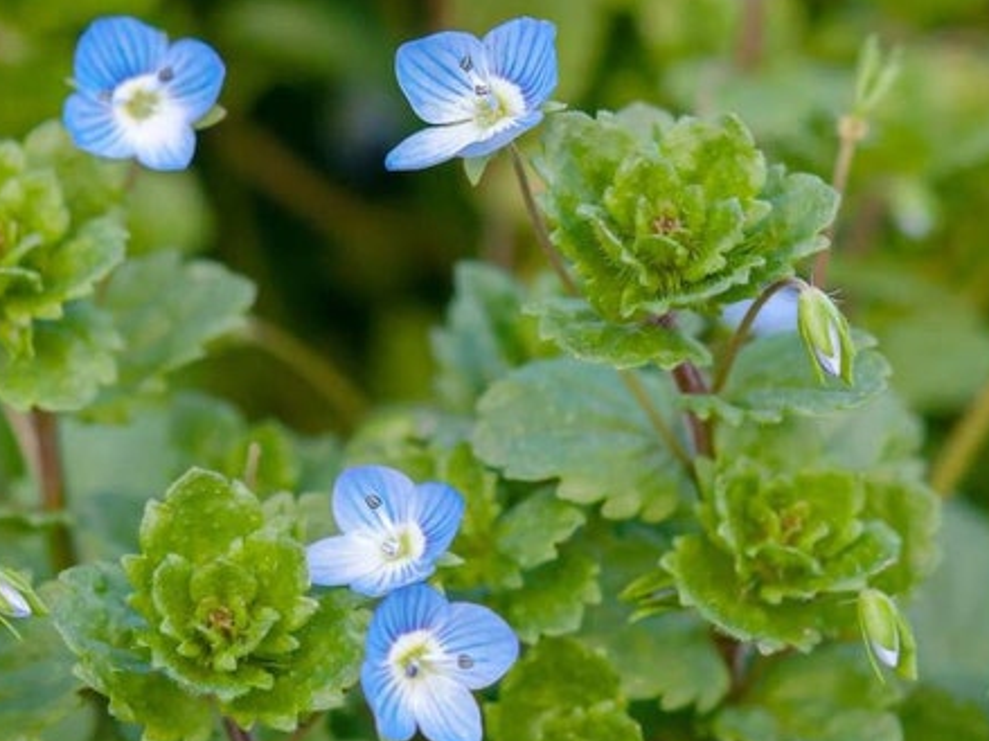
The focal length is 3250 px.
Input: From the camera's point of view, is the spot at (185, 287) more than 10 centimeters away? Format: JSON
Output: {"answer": true}
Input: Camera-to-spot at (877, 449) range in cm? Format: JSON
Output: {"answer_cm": 21.2}
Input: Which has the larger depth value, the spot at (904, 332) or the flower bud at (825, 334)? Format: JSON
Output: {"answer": "spot at (904, 332)"}
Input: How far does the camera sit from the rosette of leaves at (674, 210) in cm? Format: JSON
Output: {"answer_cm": 18.8}
